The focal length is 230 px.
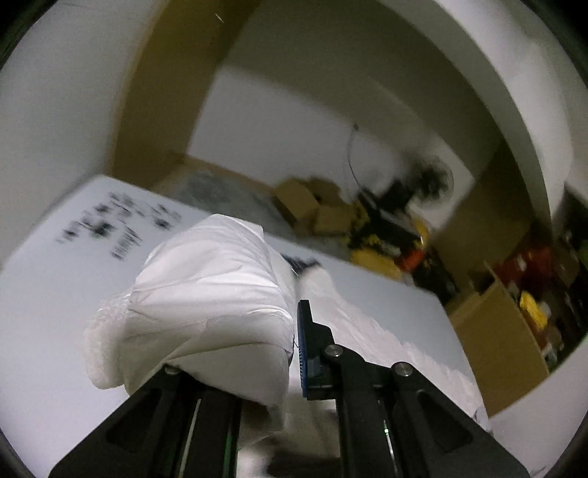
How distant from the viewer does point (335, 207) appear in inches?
58.00

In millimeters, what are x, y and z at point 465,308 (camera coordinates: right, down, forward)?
(1530, 535, 1521)

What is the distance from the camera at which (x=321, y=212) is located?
1410 mm

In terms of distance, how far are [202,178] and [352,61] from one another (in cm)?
151.0

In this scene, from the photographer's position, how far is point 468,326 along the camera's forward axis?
1.446 meters

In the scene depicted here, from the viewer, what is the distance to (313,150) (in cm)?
178.0

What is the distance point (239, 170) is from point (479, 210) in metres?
2.577

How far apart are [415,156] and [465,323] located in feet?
5.317

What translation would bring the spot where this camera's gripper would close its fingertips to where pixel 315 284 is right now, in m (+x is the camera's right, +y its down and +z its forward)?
(0.054, 0.052, 0.394)

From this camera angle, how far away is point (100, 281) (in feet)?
1.012

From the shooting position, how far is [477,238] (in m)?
1.840

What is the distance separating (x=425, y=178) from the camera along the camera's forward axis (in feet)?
5.776

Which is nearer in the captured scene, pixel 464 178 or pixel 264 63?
pixel 264 63

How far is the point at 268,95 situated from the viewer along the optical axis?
145.5 cm

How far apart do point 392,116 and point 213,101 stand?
58.92 inches

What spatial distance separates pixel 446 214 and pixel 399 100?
1.459 meters

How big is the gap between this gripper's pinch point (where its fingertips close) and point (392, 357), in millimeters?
443

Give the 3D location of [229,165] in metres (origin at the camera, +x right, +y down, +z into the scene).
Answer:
(-0.527, -0.696, 1.778)

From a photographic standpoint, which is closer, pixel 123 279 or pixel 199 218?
pixel 123 279

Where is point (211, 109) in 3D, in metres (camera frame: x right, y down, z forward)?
(-0.633, -1.087, 1.461)

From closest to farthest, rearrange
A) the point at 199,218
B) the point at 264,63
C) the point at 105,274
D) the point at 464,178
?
the point at 105,274, the point at 199,218, the point at 264,63, the point at 464,178

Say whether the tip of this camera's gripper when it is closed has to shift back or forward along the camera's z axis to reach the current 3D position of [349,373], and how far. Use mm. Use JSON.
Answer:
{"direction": "back", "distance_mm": 61}

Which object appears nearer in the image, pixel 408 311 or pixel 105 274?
pixel 105 274

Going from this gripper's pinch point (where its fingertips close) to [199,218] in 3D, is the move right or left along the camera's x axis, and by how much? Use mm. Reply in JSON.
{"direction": "left", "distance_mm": 254}

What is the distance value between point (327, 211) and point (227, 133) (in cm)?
103.4

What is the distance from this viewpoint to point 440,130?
1633 millimetres

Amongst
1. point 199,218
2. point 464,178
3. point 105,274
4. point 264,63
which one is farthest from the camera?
point 464,178
